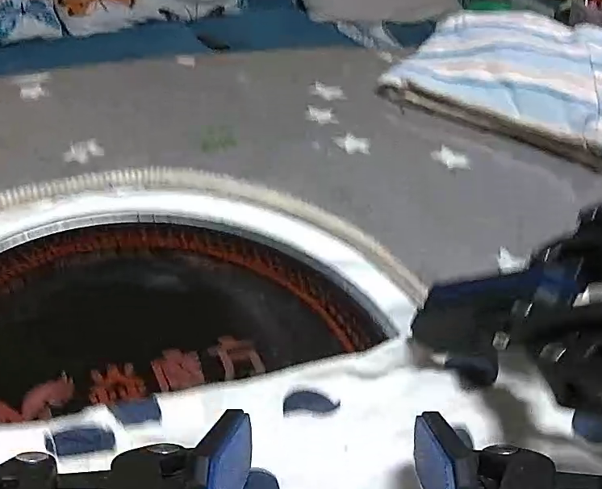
The estimated depth of the folded blue-striped cloth located at (x=524, y=76) from the camera is 0.47 m.
Measured from the camera, the spot at pixel (x=33, y=291) is 0.26 m away.
Measured point to point, the round black heater plate located at (x=105, y=310) and the folded blue-striped cloth located at (x=524, y=76) are 0.39 m apart.
The picture puts the round black heater plate located at (x=105, y=310) at a depth of 0.26 m.
The 3D distance between the spot at pixel (x=18, y=14) and the spot at pixel (x=36, y=249) comes to 1.43 m.
Relative to the camera, the spot at pixel (x=407, y=152) sits at a depth of 0.41 m.
From the spot at pixel (x=407, y=152) to the spot at pixel (x=93, y=360) it is 0.26 m.
